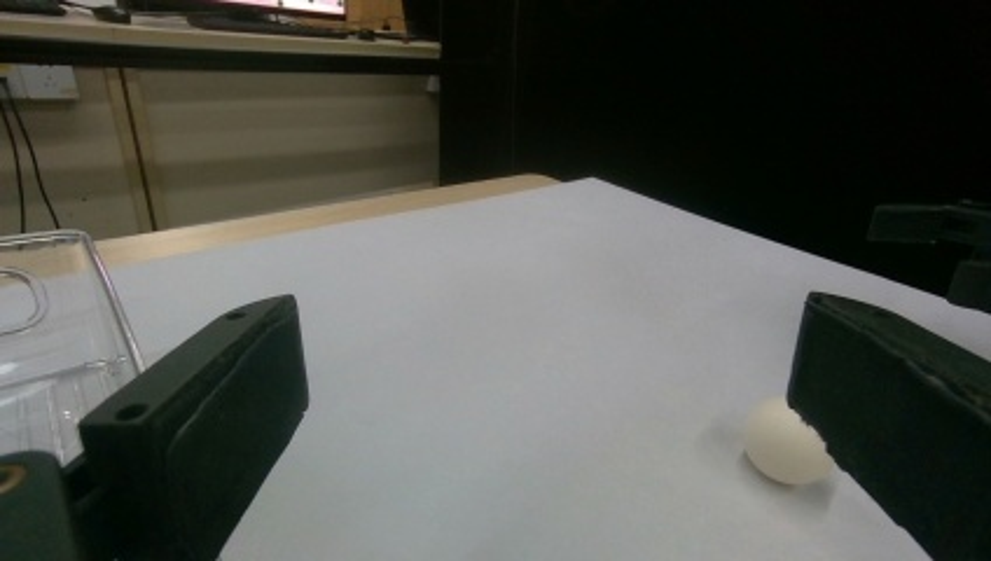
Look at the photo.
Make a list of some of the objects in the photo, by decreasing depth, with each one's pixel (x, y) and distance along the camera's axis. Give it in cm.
1. white power socket: [26, 82]; 106.6 cm
2. clear plastic container: [66, 340]; 24.8 cm
3. white ball: [779, 442]; 23.6 cm

